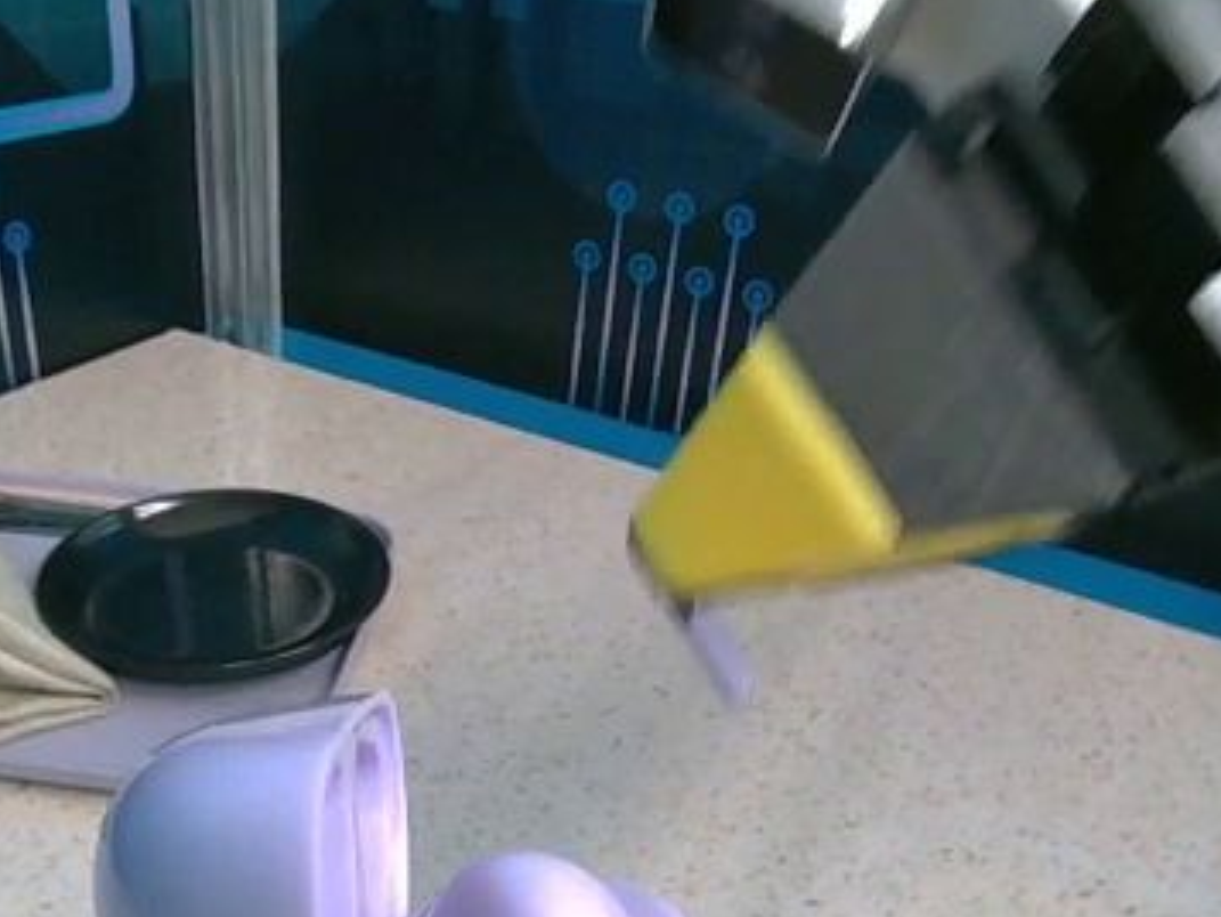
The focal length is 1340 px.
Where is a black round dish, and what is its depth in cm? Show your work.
Pixel: (189, 586)
Endpoints: (35, 586), (388, 586)
Size in the image = 388 - 35 = 353 px
Physical size ≈ 14.8 cm
Distance from the camera = focal length · physical size / size in the image = 1340 · 14.8 / 353 = 56.2 cm
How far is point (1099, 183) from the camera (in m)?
0.188
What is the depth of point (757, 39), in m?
0.230
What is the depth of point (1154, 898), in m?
0.477
